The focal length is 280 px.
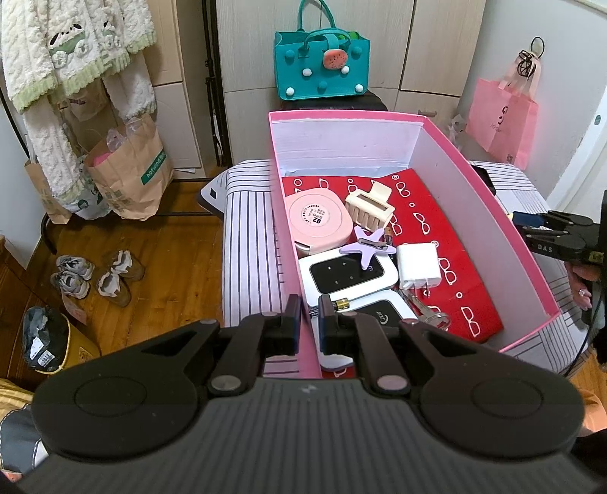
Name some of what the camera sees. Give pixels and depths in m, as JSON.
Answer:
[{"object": "white plug", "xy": [417, 266], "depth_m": 0.266}, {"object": "pink round case", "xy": [318, 224], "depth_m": 0.294}, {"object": "pink box", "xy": [489, 213], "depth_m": 0.243}, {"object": "purple star clip", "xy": [366, 247], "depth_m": 0.281}]

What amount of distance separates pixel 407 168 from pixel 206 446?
403 mm

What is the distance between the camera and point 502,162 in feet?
2.723

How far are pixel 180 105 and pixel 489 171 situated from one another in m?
1.147

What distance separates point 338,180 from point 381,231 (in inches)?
4.27

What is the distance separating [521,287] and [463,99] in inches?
49.98

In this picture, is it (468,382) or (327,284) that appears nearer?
(468,382)

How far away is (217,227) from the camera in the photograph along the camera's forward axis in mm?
1202

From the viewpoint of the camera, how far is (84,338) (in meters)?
0.693

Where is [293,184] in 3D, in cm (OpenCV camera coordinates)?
(-1.6, -6.3, 35.0)

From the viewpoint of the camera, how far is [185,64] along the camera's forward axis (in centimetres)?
91.8

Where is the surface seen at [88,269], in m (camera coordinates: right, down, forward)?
(-0.955, 0.152, 0.964)

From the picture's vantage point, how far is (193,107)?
3.546 feet

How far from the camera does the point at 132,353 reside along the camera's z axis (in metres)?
0.063

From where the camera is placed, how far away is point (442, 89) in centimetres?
106.1

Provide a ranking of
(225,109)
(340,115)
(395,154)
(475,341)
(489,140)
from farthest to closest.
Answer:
(225,109), (489,140), (395,154), (340,115), (475,341)

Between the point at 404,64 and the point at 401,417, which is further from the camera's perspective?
the point at 404,64

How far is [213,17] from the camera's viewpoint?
0.719 m
